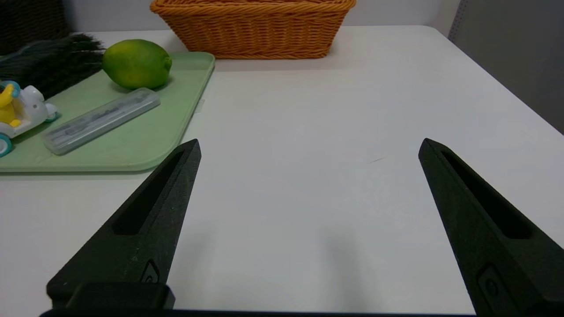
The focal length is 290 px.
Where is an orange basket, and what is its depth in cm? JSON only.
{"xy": [253, 28], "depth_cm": 41.2}
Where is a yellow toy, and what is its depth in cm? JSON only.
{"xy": [17, 112], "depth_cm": 29.3}
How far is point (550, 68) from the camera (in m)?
0.575
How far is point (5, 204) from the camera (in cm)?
24.0
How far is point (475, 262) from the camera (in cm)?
7.9
